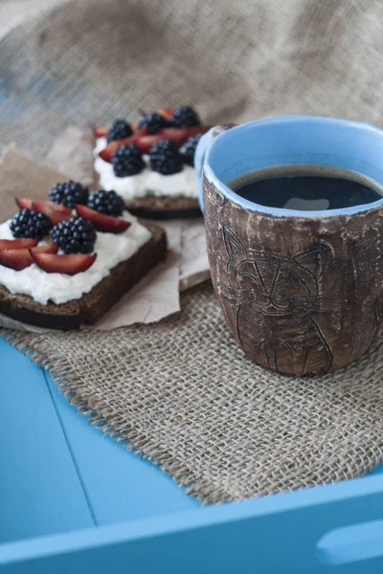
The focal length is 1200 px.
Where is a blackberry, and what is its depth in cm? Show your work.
Position in the image: (75, 235)
Edge pixels: (52, 232), (95, 238)
Apparent size = √((95 - 52)² + (238 - 232)²) = 43 px
Physical size ≈ 2.5 cm
Distance = focal length · physical size / apparent size = 1200 · 2.5 / 43 = 69.8 cm
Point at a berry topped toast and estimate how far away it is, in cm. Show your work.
Position in the image: (152, 162)
Edge pixels: (138, 121), (172, 217)
Apparent size = √((172 - 138)² + (217 - 121)²) = 102 px
Physical size ≈ 6.6 cm
Distance = focal length · physical size / apparent size = 1200 · 6.6 / 102 = 77.6 cm
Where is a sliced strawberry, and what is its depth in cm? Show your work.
Position in the image: (169, 135)
Edge pixels: (136, 144), (208, 127)
Apparent size = √((208 - 136)² + (144 - 127)²) = 74 px
Physical size ≈ 4.9 cm
Distance = focal length · physical size / apparent size = 1200 · 4.9 / 74 = 79.5 cm
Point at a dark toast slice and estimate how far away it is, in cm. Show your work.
Position in the image: (164, 208)
Edge pixels: (125, 205), (200, 209)
Apparent size = √((200 - 125)² + (209 - 205)²) = 75 px
Physical size ≈ 4.8 cm
Distance = focal length · physical size / apparent size = 1200 · 4.8 / 75 = 76.8 cm
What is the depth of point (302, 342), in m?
0.613
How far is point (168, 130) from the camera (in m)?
0.794
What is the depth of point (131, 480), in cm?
59.0
